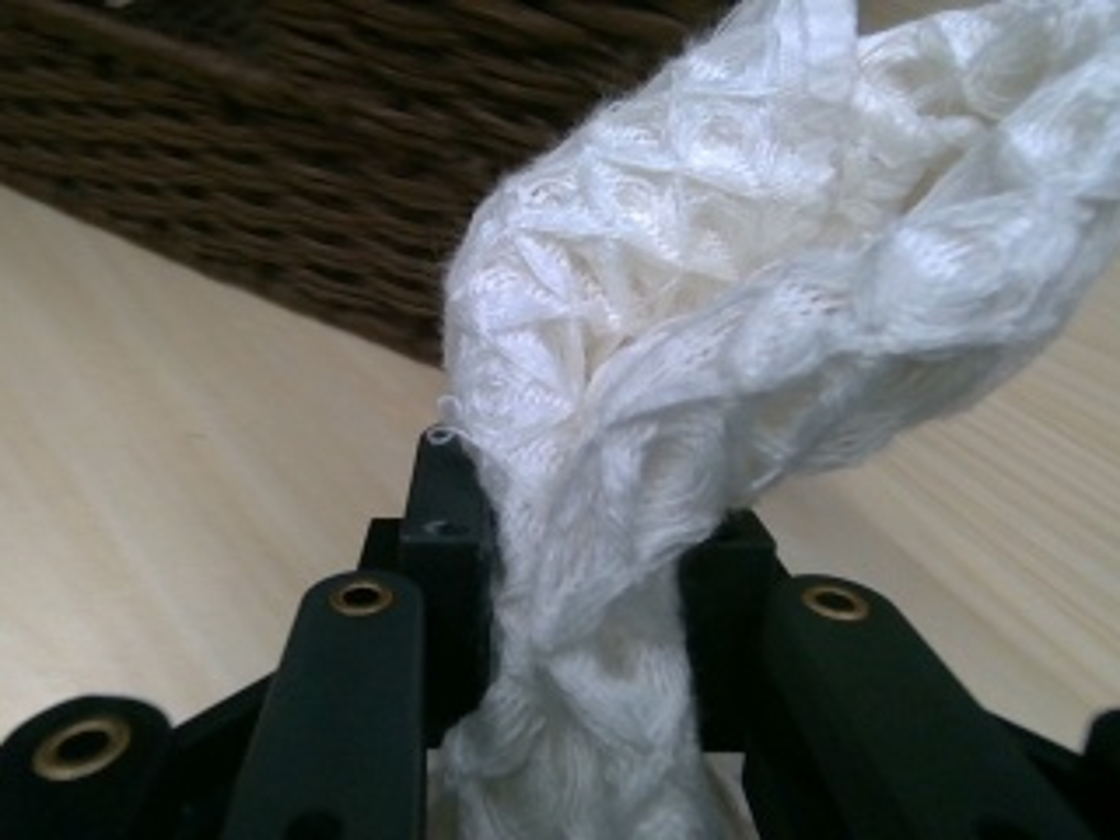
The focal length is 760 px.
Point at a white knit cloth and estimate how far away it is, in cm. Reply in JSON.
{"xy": [663, 386], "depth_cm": 7.3}
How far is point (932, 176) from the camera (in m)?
0.078
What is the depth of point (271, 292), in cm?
22.7
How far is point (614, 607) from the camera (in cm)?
7.6
